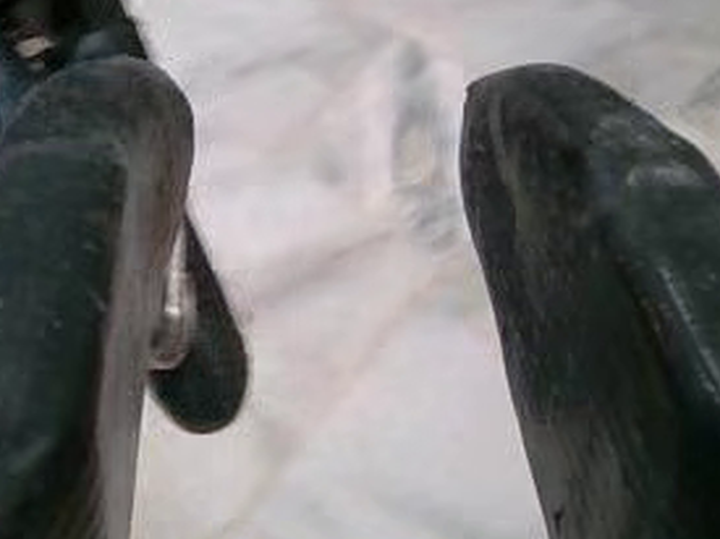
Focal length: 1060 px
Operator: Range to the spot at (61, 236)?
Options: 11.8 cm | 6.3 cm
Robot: 6.3 cm
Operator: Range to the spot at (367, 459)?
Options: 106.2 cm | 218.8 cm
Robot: 106.2 cm
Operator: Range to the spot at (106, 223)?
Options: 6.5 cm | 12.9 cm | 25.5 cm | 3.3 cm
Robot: 6.5 cm
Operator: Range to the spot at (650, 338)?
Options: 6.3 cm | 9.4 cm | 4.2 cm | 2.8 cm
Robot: 6.3 cm
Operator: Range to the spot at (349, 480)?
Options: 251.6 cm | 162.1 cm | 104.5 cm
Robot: 104.5 cm
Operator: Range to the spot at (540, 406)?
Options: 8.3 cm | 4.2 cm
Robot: 8.3 cm
